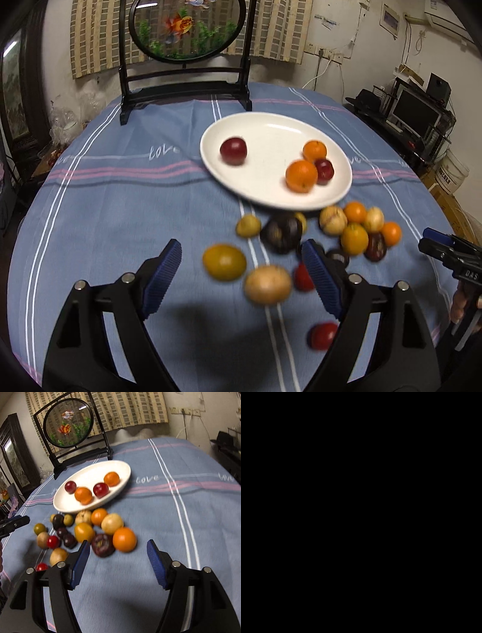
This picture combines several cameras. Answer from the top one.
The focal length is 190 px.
Do you think the small red fruit at column 302, row 278 or the dark purple fruit at column 282, row 232 is closer to the camera?
the small red fruit
Let's figure out how wide the yellow-green fruit at column 224, row 261 is. A rough figure will do. Write numbers in words.
four centimetres
